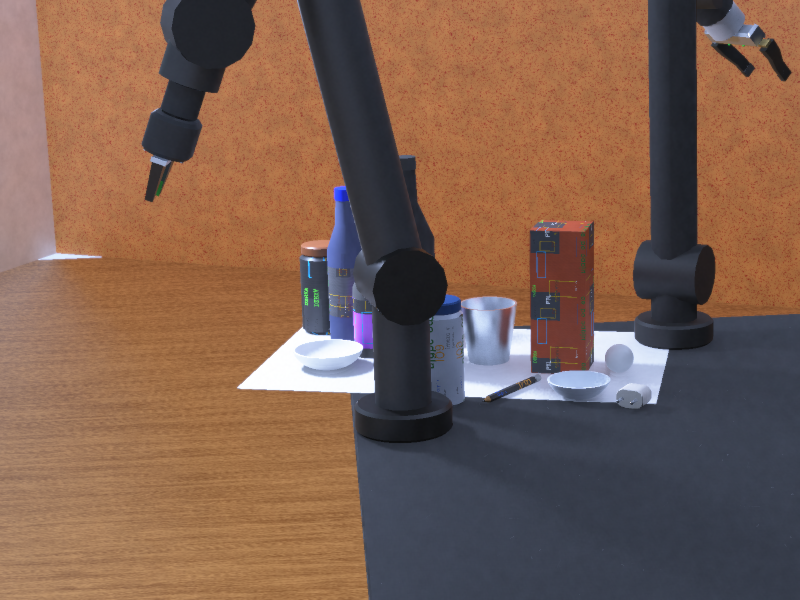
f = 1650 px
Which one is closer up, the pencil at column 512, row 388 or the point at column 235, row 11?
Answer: the point at column 235, row 11
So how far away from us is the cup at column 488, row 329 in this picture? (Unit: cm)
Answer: 231 centimeters
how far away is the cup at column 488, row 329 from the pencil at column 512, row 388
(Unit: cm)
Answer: 14 centimeters
